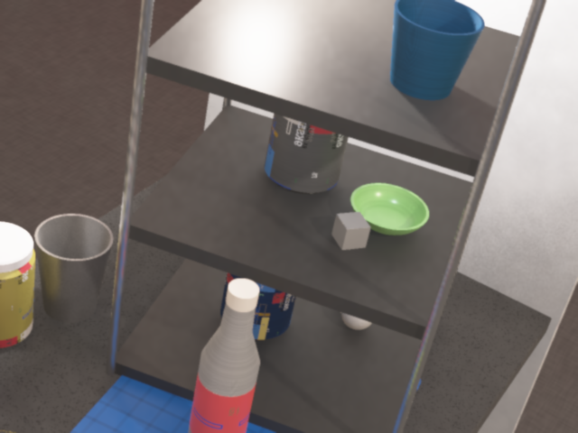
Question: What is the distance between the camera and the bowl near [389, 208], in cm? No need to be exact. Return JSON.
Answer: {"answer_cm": 120}

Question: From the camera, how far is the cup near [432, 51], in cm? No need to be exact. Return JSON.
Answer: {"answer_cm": 97}

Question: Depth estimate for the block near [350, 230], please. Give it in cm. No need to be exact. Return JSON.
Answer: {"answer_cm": 112}

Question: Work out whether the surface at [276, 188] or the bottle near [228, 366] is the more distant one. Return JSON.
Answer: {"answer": "surface at [276, 188]"}

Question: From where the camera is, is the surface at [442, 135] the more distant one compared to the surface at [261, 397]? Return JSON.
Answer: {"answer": false}

